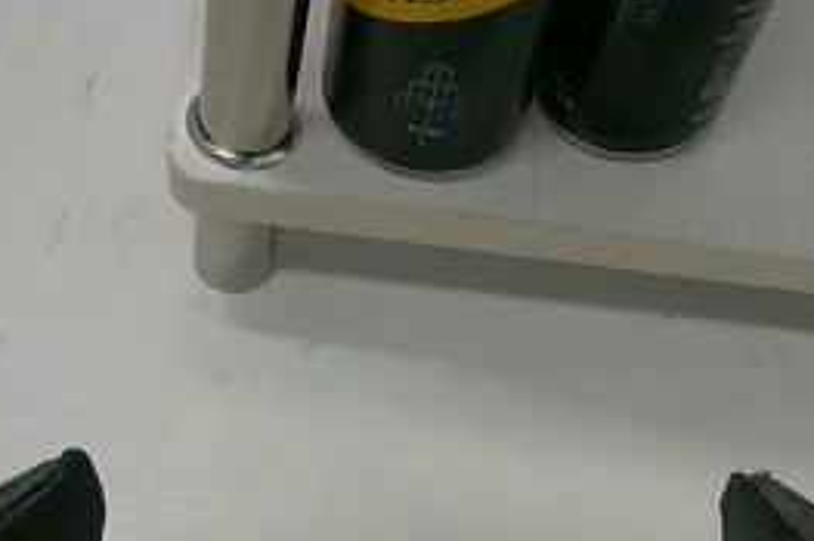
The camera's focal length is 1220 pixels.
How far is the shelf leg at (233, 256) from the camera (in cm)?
36.4
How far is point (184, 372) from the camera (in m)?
0.36
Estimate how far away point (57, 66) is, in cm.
40.0
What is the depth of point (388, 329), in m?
0.38
